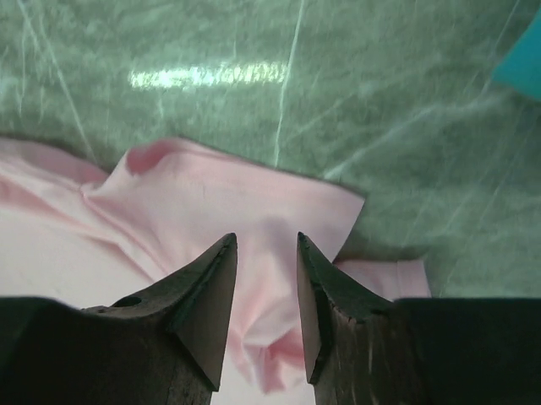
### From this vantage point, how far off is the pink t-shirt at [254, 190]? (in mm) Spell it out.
two hundred seven millimetres

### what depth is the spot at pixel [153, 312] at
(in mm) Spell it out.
sixty-four millimetres

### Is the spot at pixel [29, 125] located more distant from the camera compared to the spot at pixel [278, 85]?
yes

